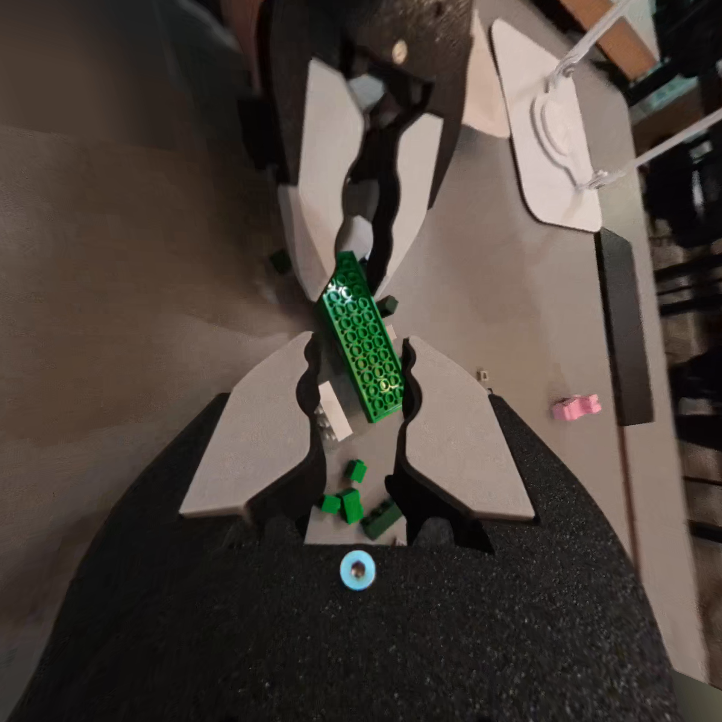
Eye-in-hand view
camera proximity the spot at (555, 573) vs the spot at (541, 134): the spot at (555, 573)
the spot at (475, 253) z distance from camera: 264mm
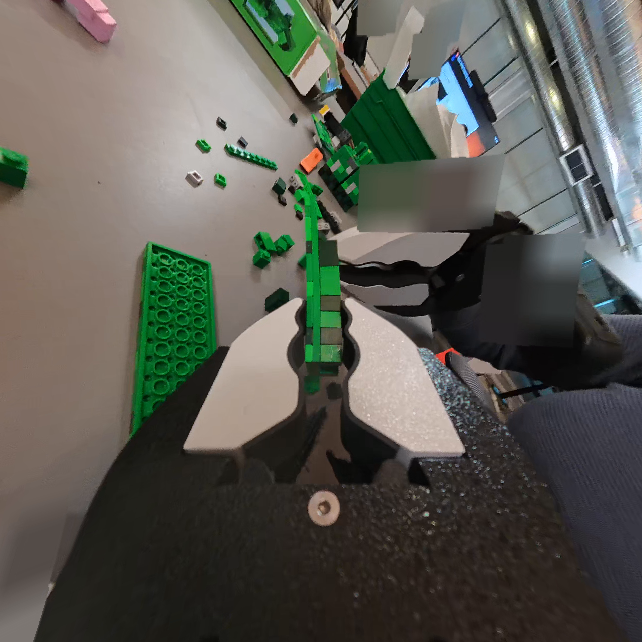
camera proximity the spot at (114, 445) vs the spot at (601, 406): the spot at (114, 445)
the spot at (437, 390) z distance from camera: 79mm
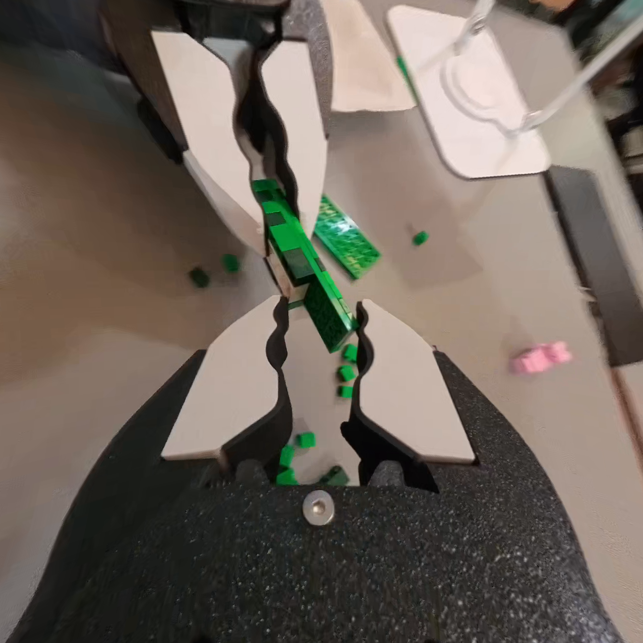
camera proximity the spot at (397, 225) vs the spot at (78, 258): the spot at (78, 258)
the spot at (86, 440) z distance from camera: 149mm
